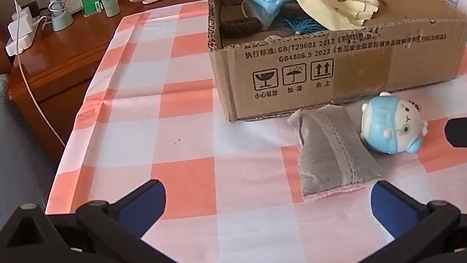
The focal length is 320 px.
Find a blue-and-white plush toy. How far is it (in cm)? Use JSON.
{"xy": [391, 126], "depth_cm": 22.2}
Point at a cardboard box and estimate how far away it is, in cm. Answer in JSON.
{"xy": [356, 72], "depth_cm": 27.3}
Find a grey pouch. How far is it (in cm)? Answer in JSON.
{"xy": [329, 149], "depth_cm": 22.5}
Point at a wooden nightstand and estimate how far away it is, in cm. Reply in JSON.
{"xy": [72, 47], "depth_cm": 56.0}
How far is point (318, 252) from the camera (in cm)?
19.1
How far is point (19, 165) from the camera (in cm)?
45.0
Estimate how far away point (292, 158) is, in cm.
25.4
